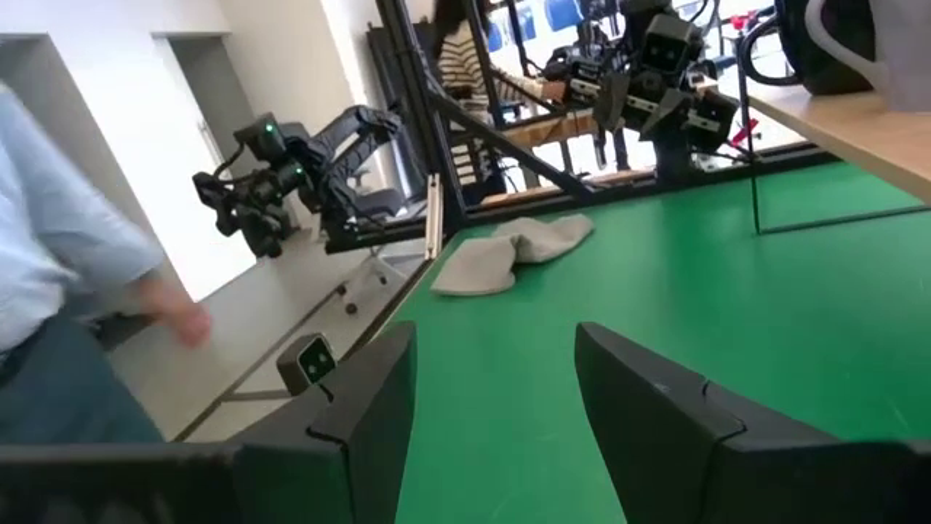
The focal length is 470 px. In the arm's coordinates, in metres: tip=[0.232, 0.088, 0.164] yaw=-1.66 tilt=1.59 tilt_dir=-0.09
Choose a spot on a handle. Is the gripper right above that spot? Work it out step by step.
Handle: pixel (867, 67)
Spot straight below the gripper: below the image
Gap right in the image ≈ 0.240 m
Gap up in the image ≈ 0.209 m
Image right, in the arm's axes = (cos(yaw), sin(yaw)) = (cos(-1.66), sin(-1.66)) = (-0.089, -0.996)
Image up, in the arm's axes = (-sin(yaw), cos(yaw)) = (0.996, -0.089)
Move = gap right × image right + gap up × image up = 0.240 × (-0.089, -0.996) + 0.209 × (0.996, -0.089) = (0.187, -0.258) m
Goal = tip + move = (0.232, 0.088) + (0.187, -0.258) = (0.419, -0.170) m
Length of the move = √(0.187² + (-0.258)²) = 0.319 m
Lined up (within 0.02 m)? 0.319 ≥ 0.02, so no
